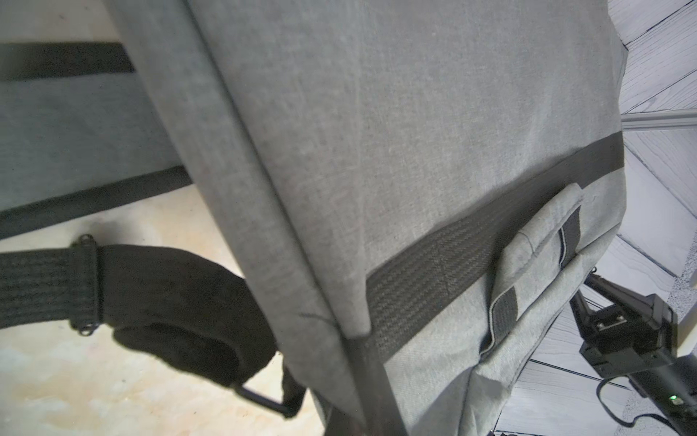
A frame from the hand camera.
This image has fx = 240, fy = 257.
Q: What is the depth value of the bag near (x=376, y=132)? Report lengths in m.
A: 0.080 m
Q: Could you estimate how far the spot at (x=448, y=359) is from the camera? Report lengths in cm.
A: 11.7 cm
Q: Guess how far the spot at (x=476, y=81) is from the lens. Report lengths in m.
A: 0.112 m
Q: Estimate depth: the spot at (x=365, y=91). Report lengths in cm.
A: 7.5 cm
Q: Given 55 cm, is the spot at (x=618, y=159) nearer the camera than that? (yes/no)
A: yes
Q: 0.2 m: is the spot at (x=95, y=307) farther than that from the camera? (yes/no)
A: no
